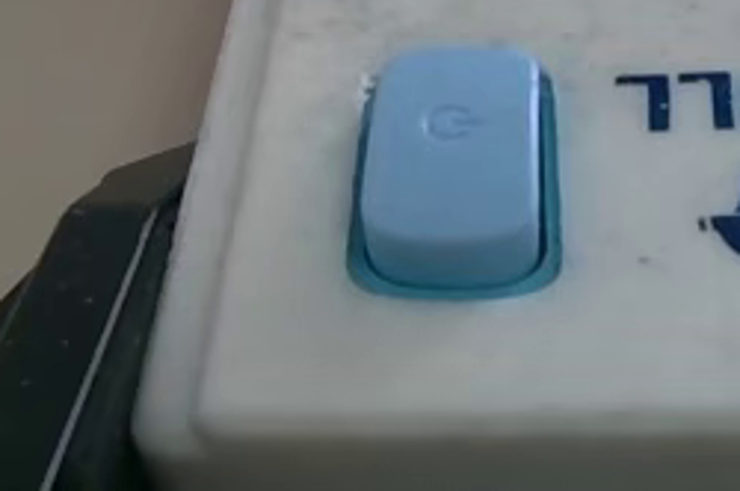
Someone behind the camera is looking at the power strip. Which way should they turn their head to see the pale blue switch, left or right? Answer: Left
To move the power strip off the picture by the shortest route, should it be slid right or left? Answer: Right
